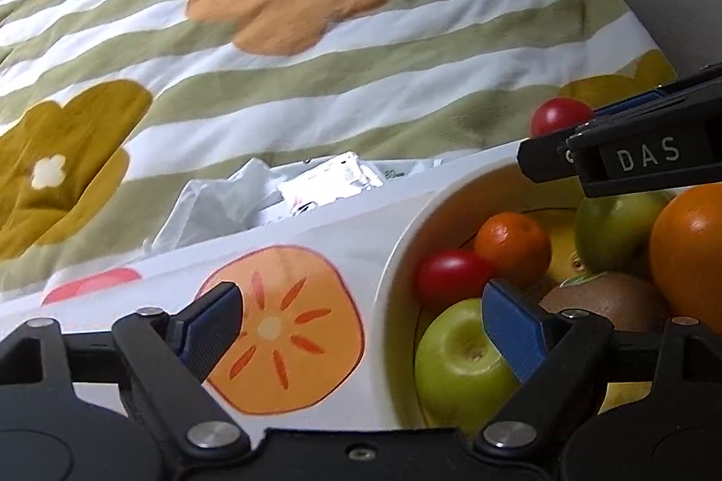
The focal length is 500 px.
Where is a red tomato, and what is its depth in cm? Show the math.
Position in the image: (452, 277)
Endpoints: (415, 290), (490, 263)
Size in pixels = √((490 − 415)² + (290 − 263)²) = 80 px
True size ≈ 3.4 cm
Depth = focal length × true size ÷ size in pixels = 500 × 3.4 ÷ 80 = 21.2 cm
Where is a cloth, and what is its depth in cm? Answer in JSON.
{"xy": [277, 329], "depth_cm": 22.3}
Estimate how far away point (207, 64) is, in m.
0.592
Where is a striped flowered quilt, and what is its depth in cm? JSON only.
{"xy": [237, 33], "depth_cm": 63.1}
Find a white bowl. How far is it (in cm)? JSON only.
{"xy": [405, 242], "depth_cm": 21.2}
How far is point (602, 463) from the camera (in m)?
0.052
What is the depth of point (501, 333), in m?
0.126
